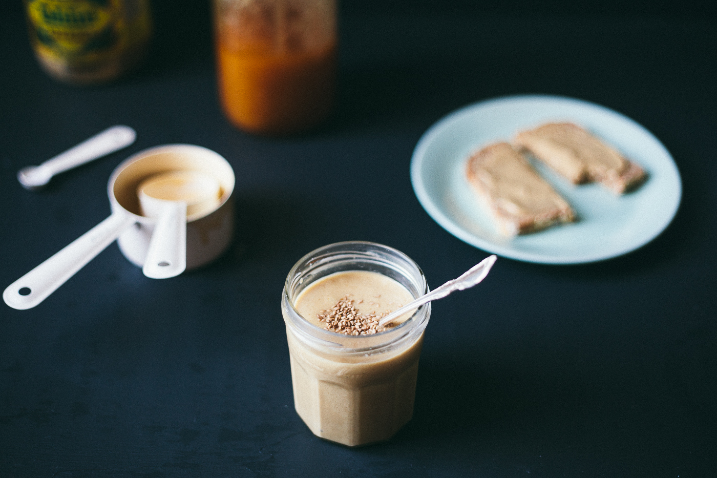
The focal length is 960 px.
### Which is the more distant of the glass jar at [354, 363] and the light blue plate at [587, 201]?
the light blue plate

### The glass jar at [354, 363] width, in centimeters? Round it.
roughly 7 cm

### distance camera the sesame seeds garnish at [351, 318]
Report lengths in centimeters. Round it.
roughly 48 cm

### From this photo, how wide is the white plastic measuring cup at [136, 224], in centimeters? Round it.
roughly 7 cm

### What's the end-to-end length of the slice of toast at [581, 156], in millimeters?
roughly 89 mm

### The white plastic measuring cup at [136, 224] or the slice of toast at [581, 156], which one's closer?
the white plastic measuring cup

